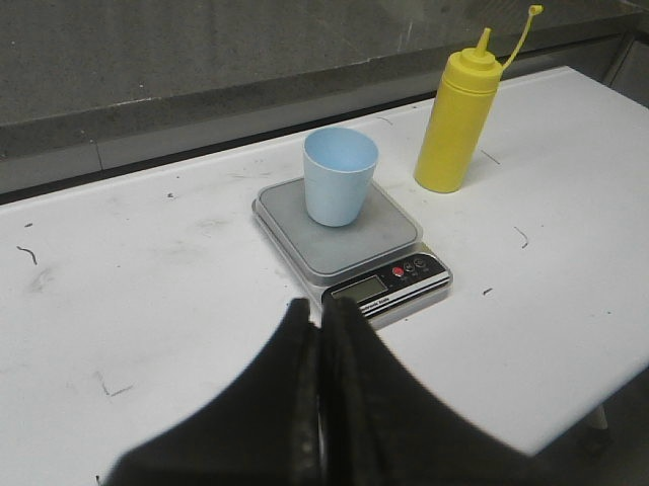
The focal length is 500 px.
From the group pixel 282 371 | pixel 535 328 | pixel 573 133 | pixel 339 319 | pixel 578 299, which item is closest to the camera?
pixel 282 371

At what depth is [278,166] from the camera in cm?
64.9

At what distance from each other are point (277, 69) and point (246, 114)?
7.1 cm

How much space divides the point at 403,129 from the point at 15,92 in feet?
1.638

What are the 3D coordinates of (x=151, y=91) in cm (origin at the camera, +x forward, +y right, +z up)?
(57.3, -19.9, 14.8)

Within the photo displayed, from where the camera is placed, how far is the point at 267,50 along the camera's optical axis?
683mm

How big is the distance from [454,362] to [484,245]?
17.2 cm

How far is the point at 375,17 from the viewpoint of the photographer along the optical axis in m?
0.814

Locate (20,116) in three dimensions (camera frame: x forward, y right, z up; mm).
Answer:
(509, -309, 105)

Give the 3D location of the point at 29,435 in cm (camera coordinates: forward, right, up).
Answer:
(37.1, -21.9, -16.0)

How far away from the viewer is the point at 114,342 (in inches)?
17.17

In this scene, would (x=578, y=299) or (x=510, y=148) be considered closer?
(x=578, y=299)

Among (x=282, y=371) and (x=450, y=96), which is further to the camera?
(x=450, y=96)

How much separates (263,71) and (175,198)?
0.199 meters

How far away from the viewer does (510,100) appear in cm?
85.7

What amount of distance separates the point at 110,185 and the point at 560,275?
52.3cm

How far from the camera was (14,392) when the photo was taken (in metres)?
0.394

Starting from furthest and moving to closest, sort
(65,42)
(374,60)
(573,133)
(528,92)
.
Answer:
(528,92) > (573,133) > (374,60) > (65,42)

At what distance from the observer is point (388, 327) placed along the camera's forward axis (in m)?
0.476

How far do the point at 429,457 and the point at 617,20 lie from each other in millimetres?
1129

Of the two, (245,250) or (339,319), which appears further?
(245,250)

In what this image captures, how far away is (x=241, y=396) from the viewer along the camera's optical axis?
0.075m

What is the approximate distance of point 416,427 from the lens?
0.067m
